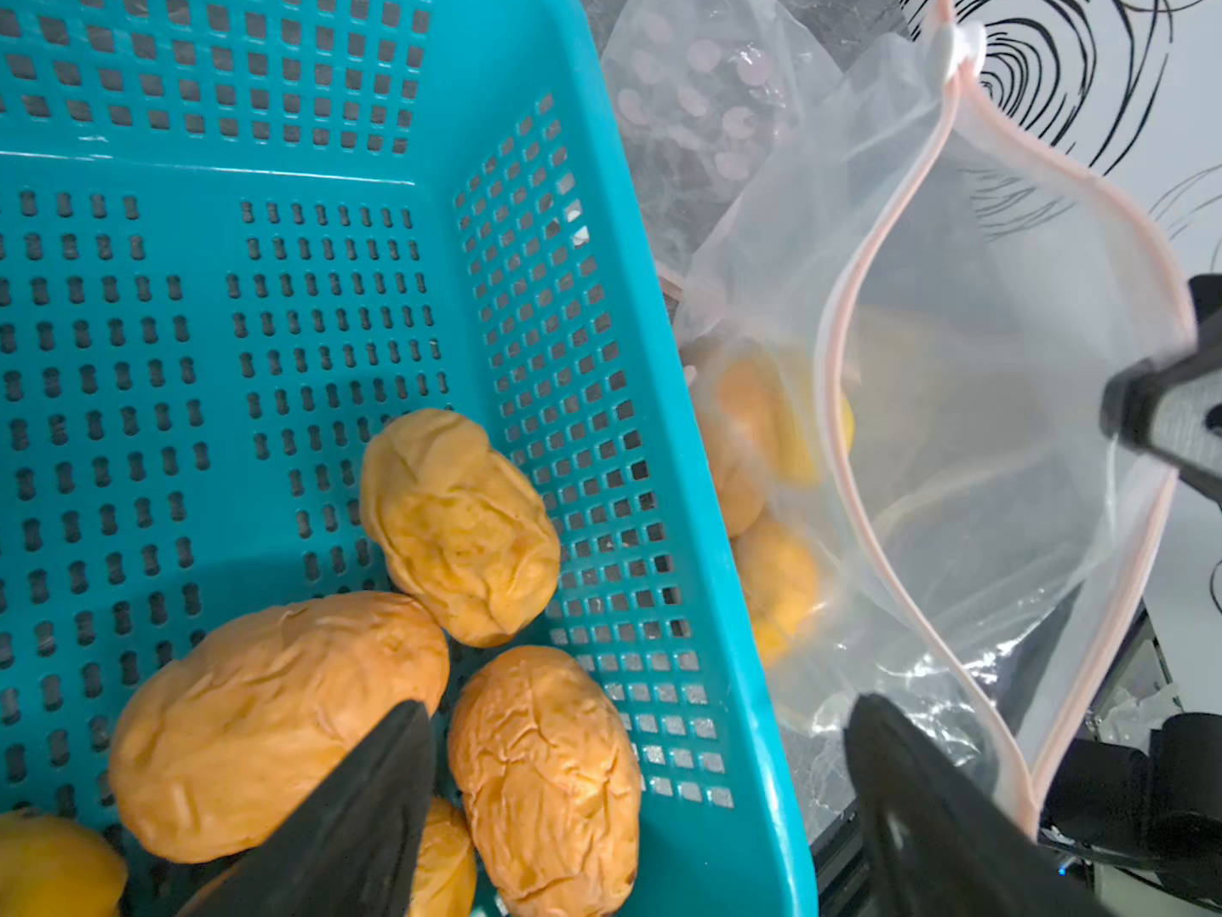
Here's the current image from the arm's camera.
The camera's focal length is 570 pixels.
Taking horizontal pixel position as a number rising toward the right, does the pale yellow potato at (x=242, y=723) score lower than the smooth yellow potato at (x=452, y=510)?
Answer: yes
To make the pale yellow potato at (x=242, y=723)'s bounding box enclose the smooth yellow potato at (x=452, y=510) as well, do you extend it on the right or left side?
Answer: right
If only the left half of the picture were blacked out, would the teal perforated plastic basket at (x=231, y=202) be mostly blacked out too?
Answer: yes
